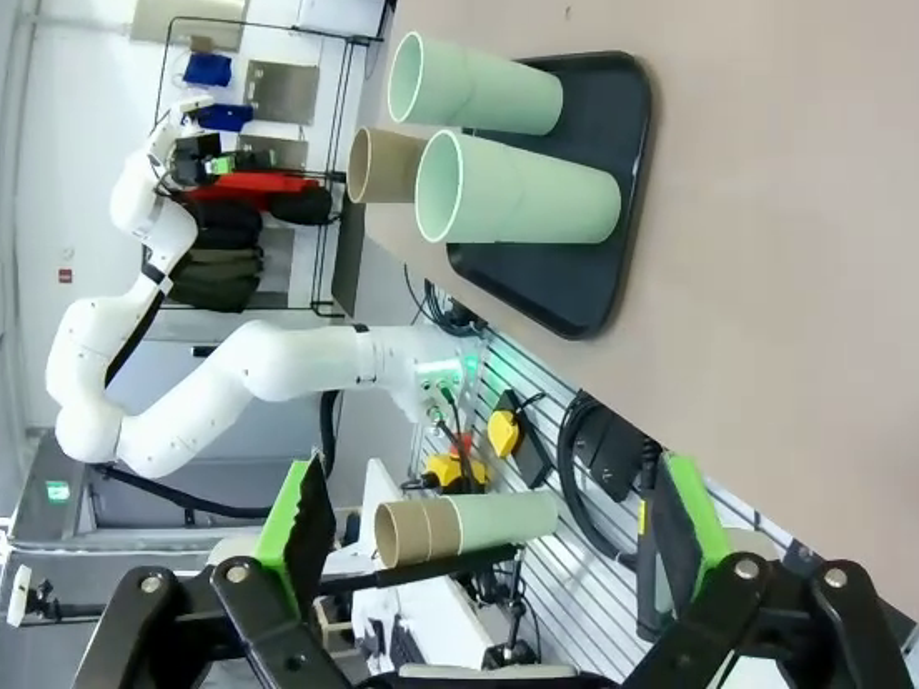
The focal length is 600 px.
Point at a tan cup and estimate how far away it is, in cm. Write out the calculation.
Pixel: (383, 157)
Opposite edges: (377, 201), (391, 131)
Size in pixels = sqrt((391 - 377)^2 + (201 - 131)^2) = 71 px
Actual size: about 7.9 cm
Depth = focal length * actual size / size in pixels = 600 * 7.9 / 71 = 66.8 cm
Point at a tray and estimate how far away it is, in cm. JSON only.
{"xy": [565, 288], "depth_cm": 57.4}
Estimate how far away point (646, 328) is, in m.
0.478
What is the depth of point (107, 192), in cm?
364.7
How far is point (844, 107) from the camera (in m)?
0.312
